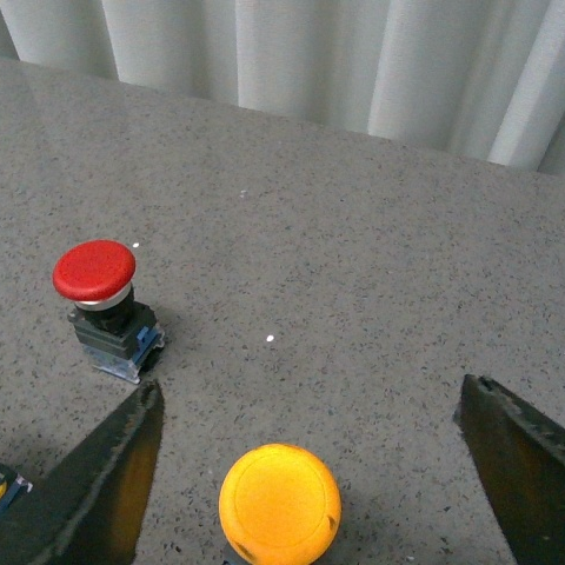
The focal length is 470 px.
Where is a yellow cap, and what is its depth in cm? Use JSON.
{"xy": [279, 505], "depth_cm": 14.5}
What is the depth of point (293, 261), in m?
0.333
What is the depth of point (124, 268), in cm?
21.8
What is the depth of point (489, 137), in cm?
44.0
